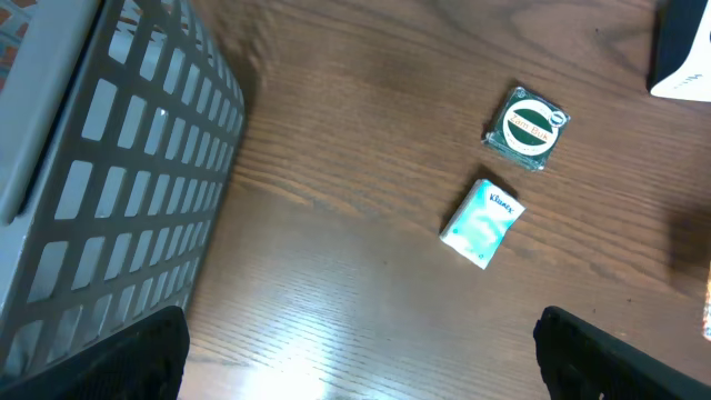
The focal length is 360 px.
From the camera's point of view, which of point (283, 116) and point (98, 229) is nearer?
point (98, 229)

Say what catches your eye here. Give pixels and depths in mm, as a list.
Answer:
- basket (112, 167): 177 mm

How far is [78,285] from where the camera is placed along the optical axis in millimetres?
174

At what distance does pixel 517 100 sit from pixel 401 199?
0.152 m

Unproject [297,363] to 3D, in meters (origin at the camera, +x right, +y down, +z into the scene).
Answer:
(-0.064, 0.171, 0.377)

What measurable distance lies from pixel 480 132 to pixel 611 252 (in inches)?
7.33

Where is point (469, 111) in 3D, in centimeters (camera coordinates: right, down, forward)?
(11.8, -9.5, 38.4)

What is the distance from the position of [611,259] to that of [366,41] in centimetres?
34.8

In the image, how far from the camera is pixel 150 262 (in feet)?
0.813

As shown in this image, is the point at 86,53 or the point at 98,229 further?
the point at 98,229

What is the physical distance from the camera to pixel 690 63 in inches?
12.94

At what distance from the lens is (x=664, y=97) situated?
379mm

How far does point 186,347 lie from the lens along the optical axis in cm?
9.9

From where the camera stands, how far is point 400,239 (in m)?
0.380

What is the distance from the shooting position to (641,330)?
0.371m

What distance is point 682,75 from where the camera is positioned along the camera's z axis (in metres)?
0.340

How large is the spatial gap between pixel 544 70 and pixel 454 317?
0.280 metres

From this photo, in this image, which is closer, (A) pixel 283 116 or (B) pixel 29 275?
(B) pixel 29 275
